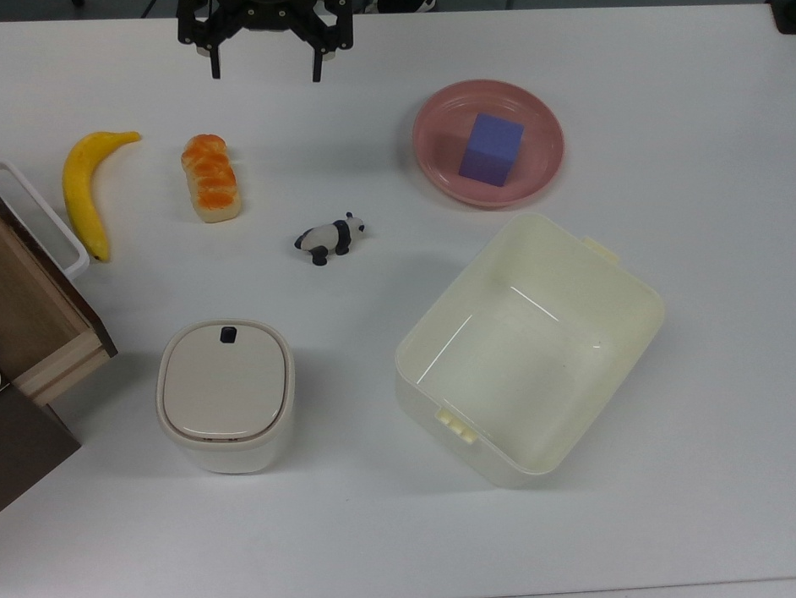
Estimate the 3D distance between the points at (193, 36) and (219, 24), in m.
0.03
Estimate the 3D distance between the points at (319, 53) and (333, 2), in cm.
5.4
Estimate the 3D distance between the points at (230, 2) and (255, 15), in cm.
2.3
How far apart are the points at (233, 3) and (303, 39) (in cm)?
6.6
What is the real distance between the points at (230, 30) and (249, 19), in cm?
2.2
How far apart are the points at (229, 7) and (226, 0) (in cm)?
0.7
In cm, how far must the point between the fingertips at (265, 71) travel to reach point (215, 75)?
4.7
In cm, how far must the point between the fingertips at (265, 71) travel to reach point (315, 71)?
4.9
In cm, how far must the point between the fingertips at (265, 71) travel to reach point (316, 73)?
4.9
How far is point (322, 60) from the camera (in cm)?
68.2
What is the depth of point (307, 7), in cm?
62.1
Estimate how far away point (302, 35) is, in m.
0.64
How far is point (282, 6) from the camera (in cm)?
61.4
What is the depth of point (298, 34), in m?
0.64
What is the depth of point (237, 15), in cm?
61.5
